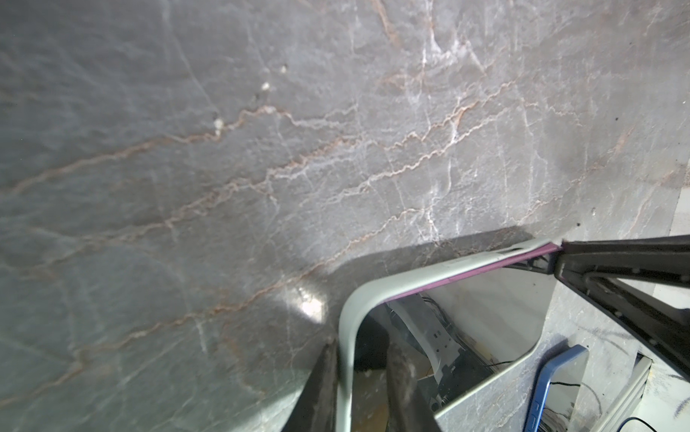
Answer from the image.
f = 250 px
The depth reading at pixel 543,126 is 13.4cm.
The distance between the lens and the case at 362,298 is 9.4cm.
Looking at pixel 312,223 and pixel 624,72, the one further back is pixel 624,72.
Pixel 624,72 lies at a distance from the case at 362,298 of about 24.3cm.
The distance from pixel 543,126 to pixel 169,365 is 19.1cm.
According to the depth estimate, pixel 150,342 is 7.1cm from the camera.
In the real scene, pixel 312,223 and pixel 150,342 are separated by 5.2cm, point to point.
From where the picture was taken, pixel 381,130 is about 8.9cm away.
